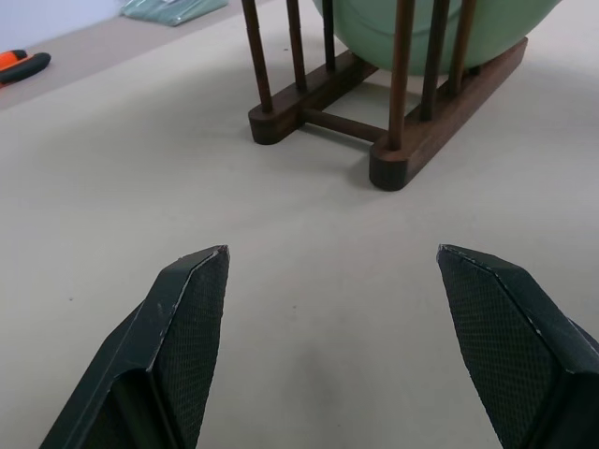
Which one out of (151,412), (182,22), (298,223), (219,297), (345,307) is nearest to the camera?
(151,412)

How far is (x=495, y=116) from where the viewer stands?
0.260 metres

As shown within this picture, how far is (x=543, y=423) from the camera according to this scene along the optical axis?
0.205 ft

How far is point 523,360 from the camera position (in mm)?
66

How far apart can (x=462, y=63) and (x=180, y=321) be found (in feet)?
0.779

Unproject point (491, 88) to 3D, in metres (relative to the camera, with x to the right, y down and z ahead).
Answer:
(0.145, -0.106, 0.278)

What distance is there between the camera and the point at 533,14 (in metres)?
0.213

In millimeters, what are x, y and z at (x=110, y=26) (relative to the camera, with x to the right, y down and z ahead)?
(-294, -311, 560)

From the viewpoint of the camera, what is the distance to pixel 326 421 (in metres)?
0.121

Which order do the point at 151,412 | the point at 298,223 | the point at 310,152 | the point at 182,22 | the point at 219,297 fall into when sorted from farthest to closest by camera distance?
the point at 182,22 → the point at 310,152 → the point at 298,223 → the point at 219,297 → the point at 151,412

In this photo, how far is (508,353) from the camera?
70 millimetres

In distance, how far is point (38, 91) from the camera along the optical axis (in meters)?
0.405

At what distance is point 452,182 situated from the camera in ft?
0.697

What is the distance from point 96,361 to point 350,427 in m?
0.088

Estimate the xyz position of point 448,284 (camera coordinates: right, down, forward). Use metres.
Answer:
(0.040, 0.016, 0.099)

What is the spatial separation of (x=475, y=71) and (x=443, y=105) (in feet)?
0.176

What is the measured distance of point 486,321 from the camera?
0.078m

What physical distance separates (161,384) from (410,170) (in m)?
0.180

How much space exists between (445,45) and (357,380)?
0.690ft

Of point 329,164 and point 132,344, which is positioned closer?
point 132,344

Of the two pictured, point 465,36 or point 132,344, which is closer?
point 132,344

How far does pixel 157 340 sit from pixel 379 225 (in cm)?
14.6
